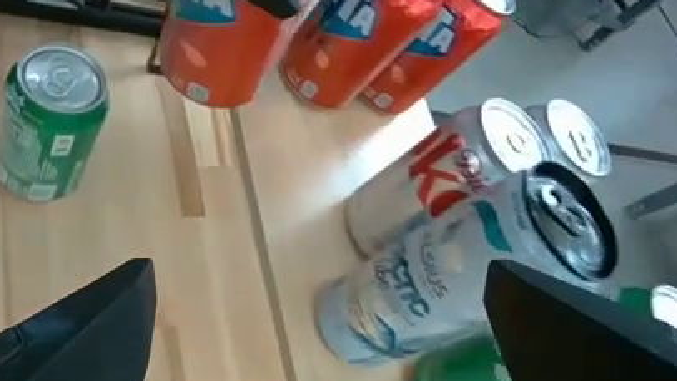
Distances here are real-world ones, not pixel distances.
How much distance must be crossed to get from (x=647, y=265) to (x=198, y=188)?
2579 mm

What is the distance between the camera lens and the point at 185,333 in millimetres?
420

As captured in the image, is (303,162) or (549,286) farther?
(303,162)

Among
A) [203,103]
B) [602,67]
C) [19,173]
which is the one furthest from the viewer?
[602,67]

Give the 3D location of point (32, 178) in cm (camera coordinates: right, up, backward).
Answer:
(-21.7, 0.8, -36.2)

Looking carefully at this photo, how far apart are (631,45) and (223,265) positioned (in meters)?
4.048

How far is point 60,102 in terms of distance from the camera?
31.7cm

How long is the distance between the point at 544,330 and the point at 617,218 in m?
2.820

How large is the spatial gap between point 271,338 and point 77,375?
0.408 m

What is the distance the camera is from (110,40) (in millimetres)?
506

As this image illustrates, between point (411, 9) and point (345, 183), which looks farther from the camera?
point (345, 183)

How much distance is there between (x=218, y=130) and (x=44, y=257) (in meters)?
0.210

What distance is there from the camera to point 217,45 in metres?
0.250

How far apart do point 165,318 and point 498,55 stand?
8.505 feet

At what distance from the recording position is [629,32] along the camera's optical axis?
389.2 cm

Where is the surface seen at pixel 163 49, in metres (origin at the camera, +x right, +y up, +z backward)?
(-0.092, 0.074, -0.277)

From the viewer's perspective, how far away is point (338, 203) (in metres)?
0.376

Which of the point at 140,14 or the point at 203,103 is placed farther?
the point at 140,14

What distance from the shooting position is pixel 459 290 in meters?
0.239

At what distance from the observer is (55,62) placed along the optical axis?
0.326m

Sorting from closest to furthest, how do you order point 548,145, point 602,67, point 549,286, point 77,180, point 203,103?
point 549,286 → point 203,103 → point 548,145 → point 77,180 → point 602,67

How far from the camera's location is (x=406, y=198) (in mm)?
324

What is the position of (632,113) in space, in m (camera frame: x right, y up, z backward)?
(1.695, 0.443, -3.304)
